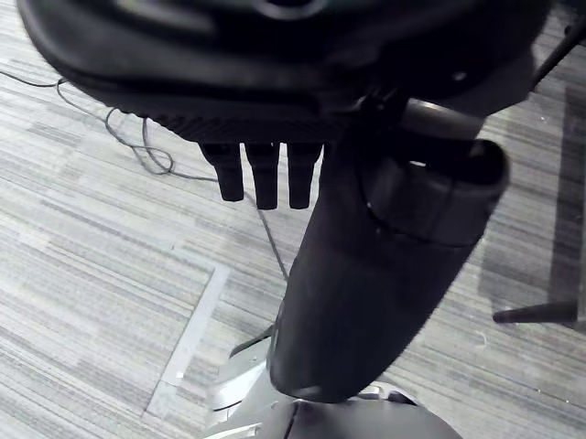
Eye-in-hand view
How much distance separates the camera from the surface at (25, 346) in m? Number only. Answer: 0.610
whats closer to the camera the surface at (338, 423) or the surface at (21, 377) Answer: surface at (338, 423)
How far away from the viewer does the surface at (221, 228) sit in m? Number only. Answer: 0.690
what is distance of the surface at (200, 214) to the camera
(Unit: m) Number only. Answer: 0.704
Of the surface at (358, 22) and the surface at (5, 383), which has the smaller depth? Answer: surface at (358, 22)
